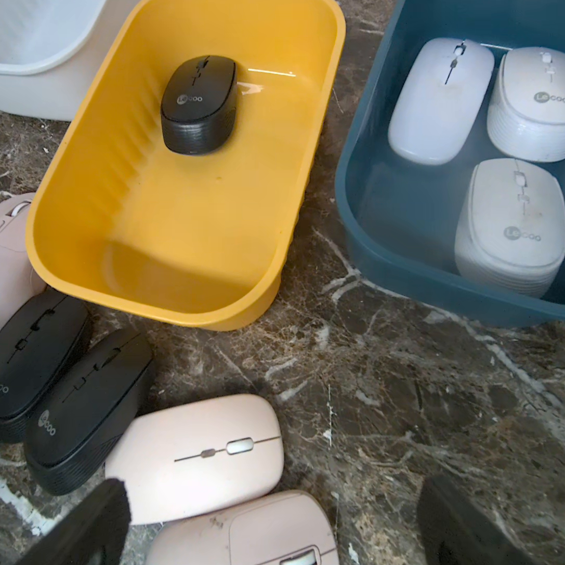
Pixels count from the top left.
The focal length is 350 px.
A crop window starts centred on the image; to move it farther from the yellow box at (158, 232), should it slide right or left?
right
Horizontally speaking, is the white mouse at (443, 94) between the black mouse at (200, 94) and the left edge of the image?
no
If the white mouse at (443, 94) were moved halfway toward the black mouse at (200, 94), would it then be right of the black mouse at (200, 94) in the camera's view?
yes
